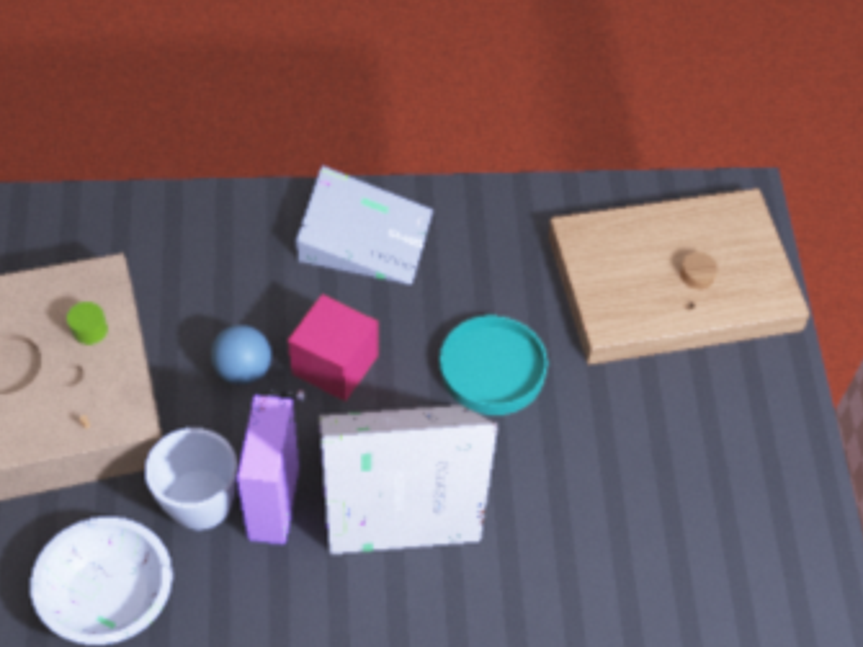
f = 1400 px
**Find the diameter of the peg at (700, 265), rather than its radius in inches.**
approximately 1.0 inches

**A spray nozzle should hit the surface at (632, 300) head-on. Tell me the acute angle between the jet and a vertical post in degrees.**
approximately 0 degrees

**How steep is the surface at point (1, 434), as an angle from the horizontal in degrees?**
approximately 0 degrees

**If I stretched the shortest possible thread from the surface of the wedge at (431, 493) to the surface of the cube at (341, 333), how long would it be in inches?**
approximately 0.4 inches

